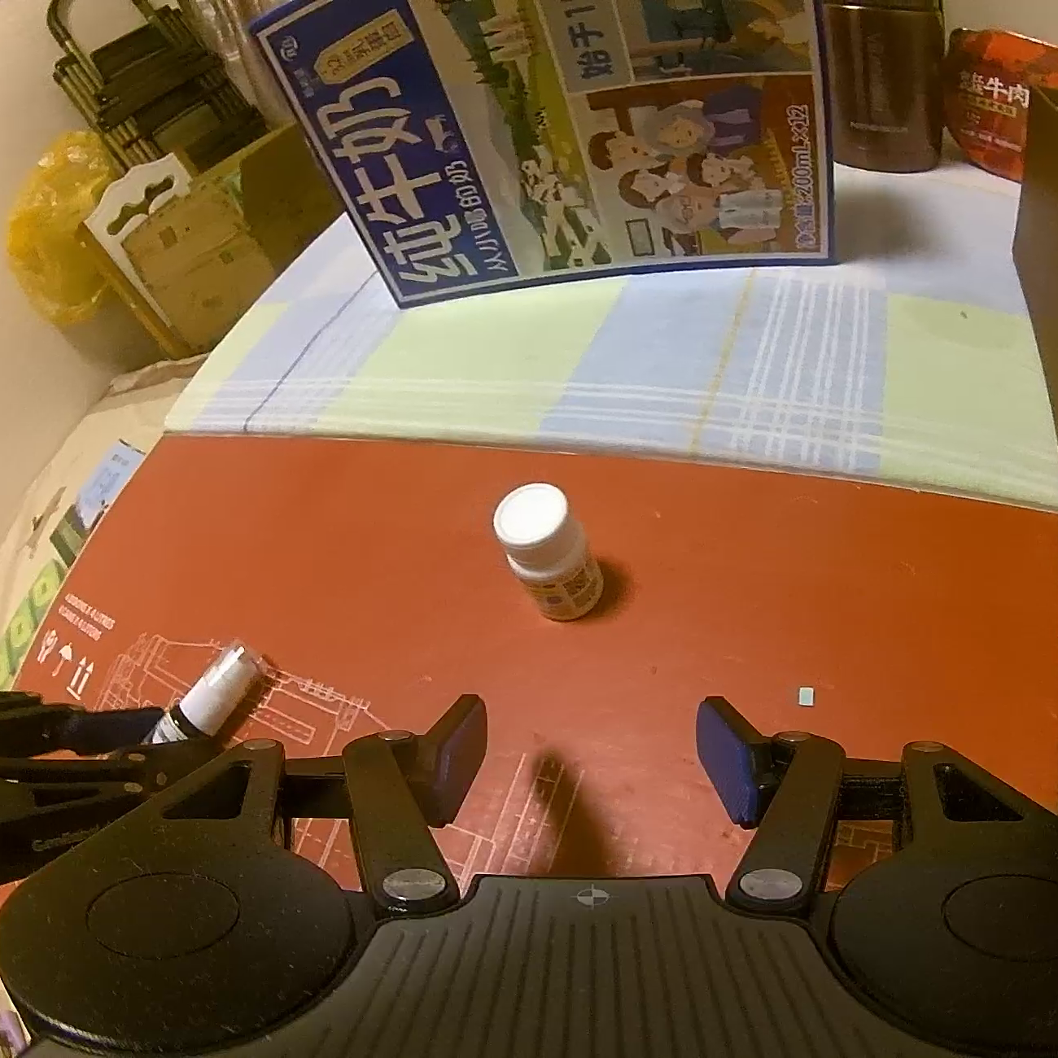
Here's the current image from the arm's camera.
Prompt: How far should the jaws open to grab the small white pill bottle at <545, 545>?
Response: It's about 2.6 centimetres across.

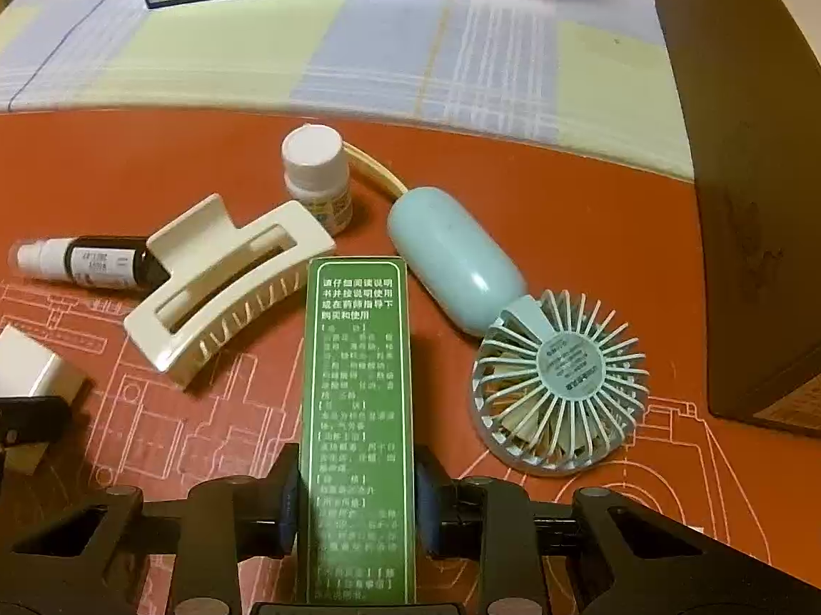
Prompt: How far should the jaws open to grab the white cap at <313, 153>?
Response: It's about 2.5 centimetres across.

